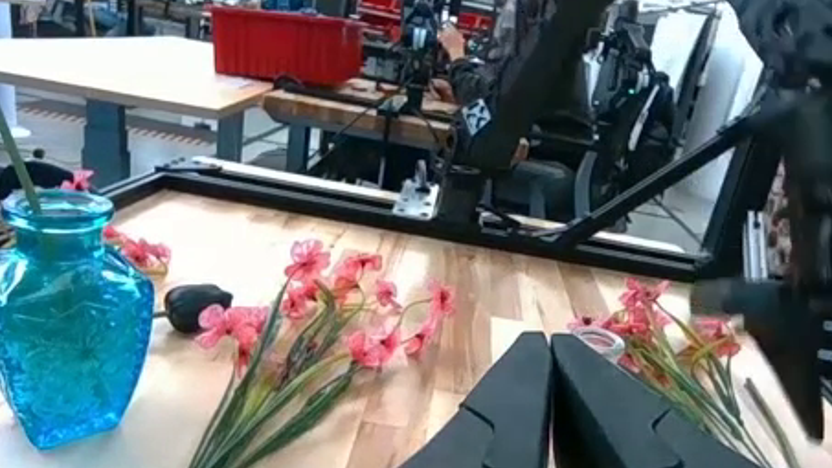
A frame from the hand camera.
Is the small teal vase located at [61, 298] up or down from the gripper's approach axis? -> Down
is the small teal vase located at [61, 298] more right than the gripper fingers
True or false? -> False
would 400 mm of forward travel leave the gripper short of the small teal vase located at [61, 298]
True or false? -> False
